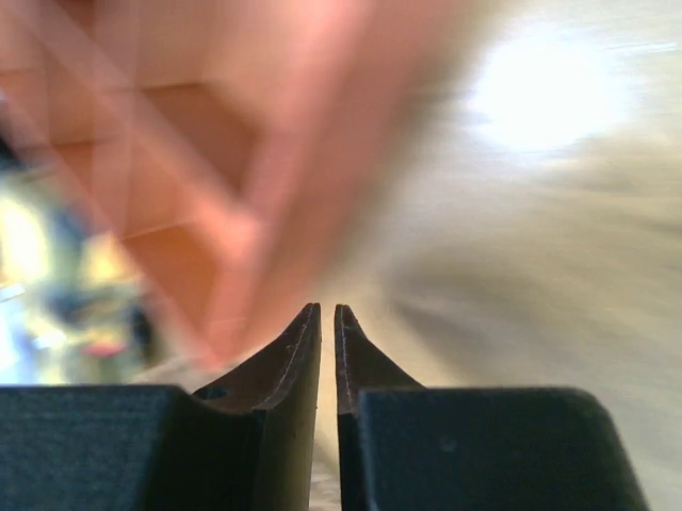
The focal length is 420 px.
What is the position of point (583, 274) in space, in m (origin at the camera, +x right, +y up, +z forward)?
(0.070, -0.004, 0.122)

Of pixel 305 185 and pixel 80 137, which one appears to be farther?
pixel 80 137

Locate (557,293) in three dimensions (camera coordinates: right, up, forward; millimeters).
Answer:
(66, -10, 128)

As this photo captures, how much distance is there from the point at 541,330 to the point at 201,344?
0.463ft

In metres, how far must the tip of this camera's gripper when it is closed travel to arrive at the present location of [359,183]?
0.049

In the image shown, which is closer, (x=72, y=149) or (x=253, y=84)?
(x=253, y=84)

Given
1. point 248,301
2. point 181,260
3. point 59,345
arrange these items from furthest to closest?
point 59,345 > point 181,260 > point 248,301

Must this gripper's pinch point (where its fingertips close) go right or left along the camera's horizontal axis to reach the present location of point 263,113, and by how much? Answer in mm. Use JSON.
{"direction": "left", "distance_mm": 27}

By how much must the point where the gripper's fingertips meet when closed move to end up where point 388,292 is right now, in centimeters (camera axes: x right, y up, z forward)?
(2.4, 0.6, 2.1)

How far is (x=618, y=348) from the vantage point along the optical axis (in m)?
0.122

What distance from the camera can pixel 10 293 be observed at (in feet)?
1.322

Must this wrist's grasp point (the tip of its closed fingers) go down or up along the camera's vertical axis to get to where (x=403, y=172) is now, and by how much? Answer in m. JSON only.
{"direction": "up", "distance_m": 0.050}

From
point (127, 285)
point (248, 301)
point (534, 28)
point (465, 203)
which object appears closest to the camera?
point (534, 28)

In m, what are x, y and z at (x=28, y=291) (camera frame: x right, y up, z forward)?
(-0.247, -0.024, 0.323)

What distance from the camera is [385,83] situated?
118 millimetres

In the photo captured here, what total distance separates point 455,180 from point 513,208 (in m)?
0.020

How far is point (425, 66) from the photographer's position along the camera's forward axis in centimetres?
12.9

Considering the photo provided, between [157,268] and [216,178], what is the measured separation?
0.086m

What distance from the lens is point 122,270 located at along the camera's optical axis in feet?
0.931

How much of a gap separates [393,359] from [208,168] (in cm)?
10.8

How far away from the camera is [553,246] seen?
0.407 feet

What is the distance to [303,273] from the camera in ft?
0.582

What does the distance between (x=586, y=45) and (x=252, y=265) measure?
0.374ft

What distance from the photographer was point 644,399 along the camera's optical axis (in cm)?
12.2

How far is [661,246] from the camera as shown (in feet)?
0.353

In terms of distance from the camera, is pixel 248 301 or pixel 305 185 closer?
pixel 305 185

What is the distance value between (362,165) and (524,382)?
0.095 meters
